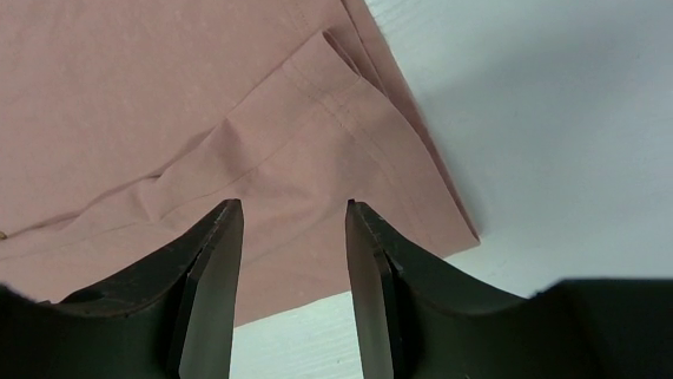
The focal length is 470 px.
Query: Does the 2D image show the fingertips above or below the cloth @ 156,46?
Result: In the 2D image, the fingertips are below the cloth @ 156,46.
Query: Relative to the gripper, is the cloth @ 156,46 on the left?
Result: Yes
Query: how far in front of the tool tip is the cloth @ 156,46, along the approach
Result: 12.1 centimeters more.
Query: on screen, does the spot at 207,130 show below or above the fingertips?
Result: In the photo, the spot at 207,130 is above the fingertips.
